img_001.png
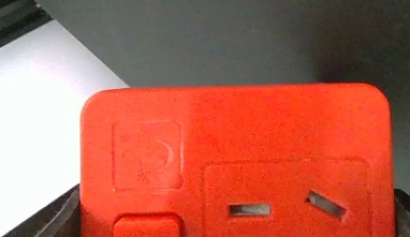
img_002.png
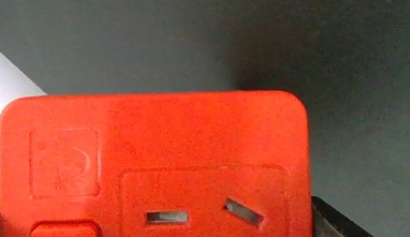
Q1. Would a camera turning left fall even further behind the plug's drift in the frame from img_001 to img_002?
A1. No

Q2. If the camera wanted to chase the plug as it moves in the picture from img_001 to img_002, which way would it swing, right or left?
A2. Left

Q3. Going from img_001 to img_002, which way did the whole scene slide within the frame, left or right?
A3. Left

